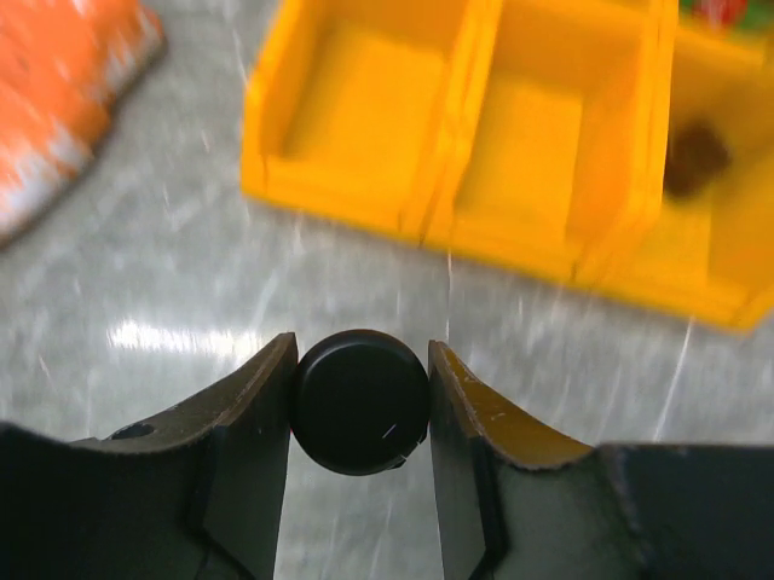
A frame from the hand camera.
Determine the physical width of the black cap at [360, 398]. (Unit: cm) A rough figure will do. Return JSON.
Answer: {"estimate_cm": 4}
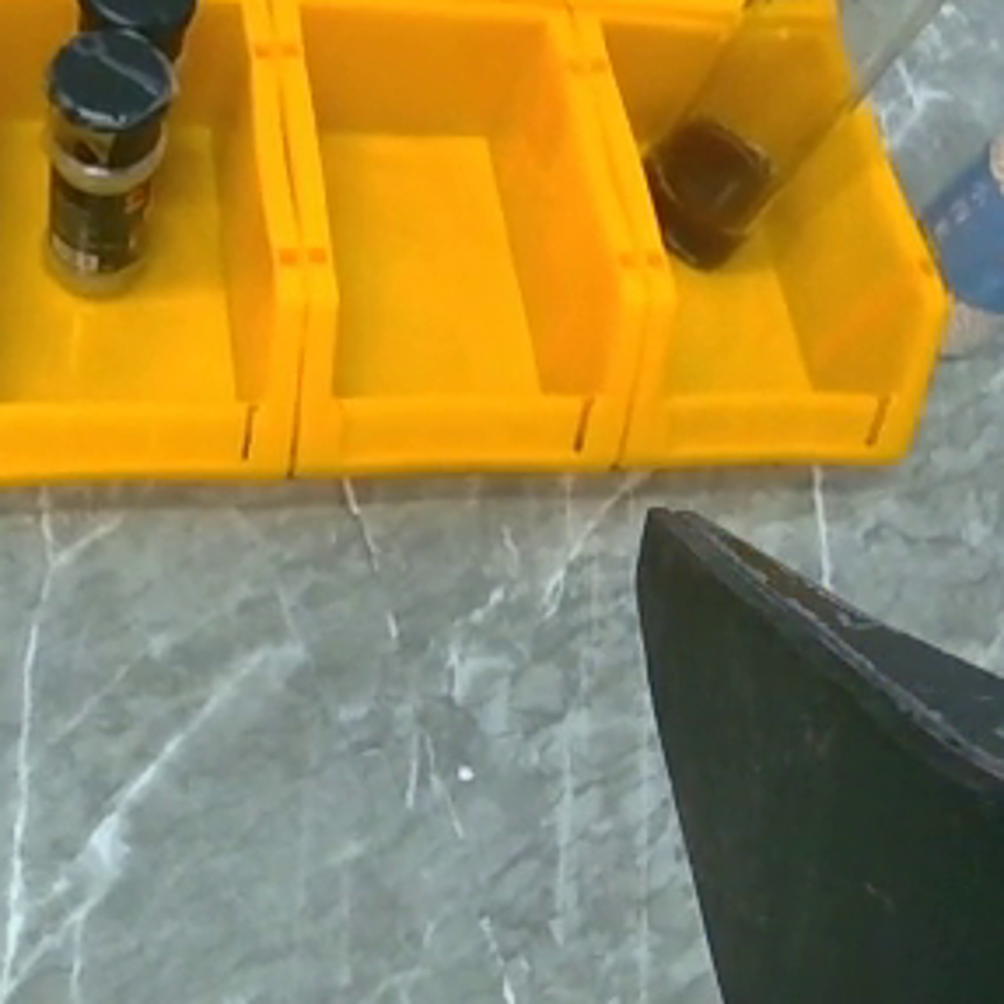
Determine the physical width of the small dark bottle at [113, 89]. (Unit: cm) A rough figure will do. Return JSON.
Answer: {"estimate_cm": 4}
